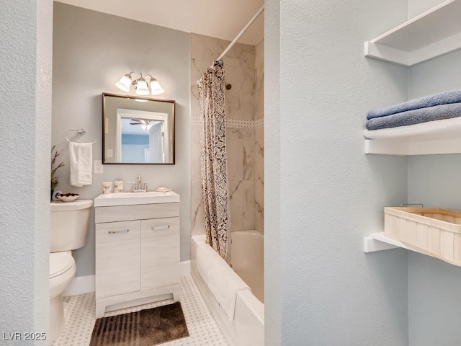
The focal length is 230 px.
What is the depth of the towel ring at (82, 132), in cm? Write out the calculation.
Edge pixels: (66, 139), (96, 140)
Physical size ≈ 28.0 cm
Size in pixels = √((96 - 66)² + (140 - 139)²) = 30 px
Depth = focal length · physical size / size in pixels = 230 · 28.0 / 30 = 214.7 cm
